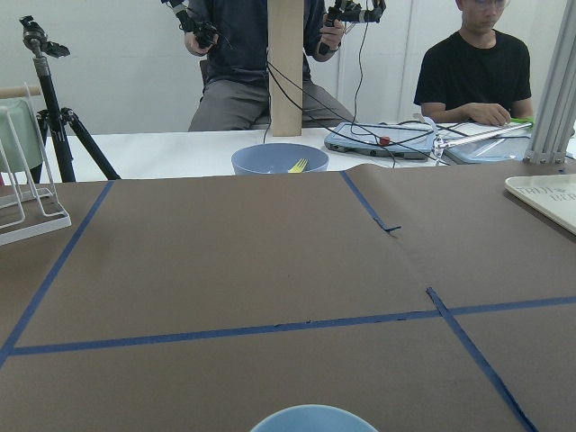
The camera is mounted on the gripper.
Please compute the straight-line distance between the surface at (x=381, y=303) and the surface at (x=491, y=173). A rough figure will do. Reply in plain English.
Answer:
The actual distance between the surface at (x=381, y=303) and the surface at (x=491, y=173) is close to 18 in.
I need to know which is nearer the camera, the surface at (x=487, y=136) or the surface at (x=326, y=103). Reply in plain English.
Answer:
Between the surface at (x=487, y=136) and the surface at (x=326, y=103), the one that comes first in depth is the surface at (x=487, y=136).
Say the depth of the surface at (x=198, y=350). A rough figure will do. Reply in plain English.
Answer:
In this image, the depth of the surface at (x=198, y=350) is roughly 14 in.
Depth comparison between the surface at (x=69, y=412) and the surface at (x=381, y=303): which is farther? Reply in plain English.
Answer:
Ranking the surface at (x=69, y=412) and the surface at (x=381, y=303) by depth, the farther comes out as the surface at (x=381, y=303).
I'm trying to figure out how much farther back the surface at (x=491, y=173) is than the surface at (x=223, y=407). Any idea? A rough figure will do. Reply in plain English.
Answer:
In this image, the surface at (x=491, y=173) is behind the surface at (x=223, y=407) by roughly 17 in.
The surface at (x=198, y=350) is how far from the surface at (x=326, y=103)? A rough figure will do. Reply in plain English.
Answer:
In the real scene, the surface at (x=326, y=103) and the surface at (x=198, y=350) are separated by 53 in, point to point.
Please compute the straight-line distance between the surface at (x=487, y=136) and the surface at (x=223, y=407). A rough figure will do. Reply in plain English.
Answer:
Measured point to point, the surface at (x=487, y=136) and the surface at (x=223, y=407) are 45 in apart.
